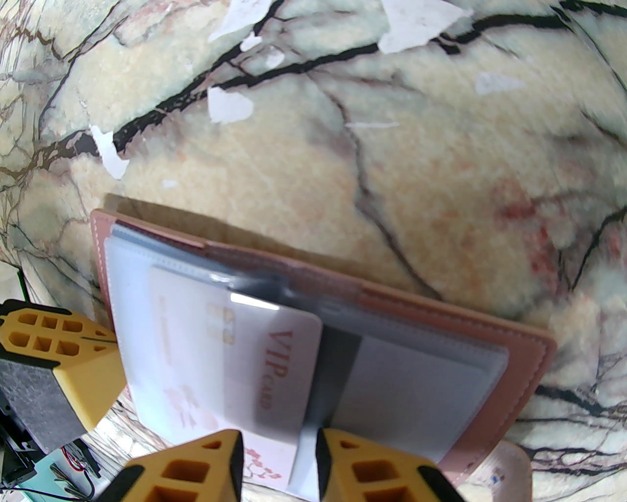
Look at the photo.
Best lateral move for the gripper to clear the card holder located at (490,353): left.
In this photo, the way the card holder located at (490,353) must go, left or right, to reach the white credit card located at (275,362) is left.
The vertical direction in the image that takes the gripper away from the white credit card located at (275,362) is down.
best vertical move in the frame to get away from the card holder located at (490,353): down
